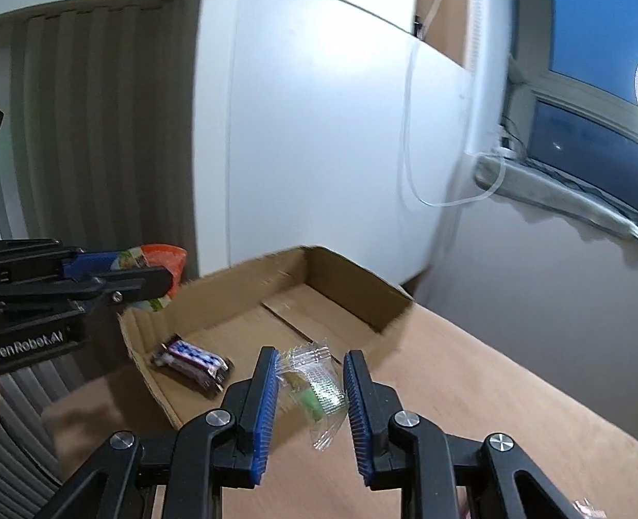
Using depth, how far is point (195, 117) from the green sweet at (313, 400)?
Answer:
24.3 centimetres
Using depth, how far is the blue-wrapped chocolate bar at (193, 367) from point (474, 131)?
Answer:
79.6 centimetres
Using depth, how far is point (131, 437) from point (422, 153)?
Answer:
61.3 centimetres
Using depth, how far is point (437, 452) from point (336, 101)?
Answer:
38.8 centimetres
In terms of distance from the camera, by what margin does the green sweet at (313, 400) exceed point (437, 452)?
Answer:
4.8 centimetres
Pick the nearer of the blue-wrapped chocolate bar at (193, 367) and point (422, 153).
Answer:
The blue-wrapped chocolate bar at (193, 367)
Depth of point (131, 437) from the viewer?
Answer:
5.8 centimetres
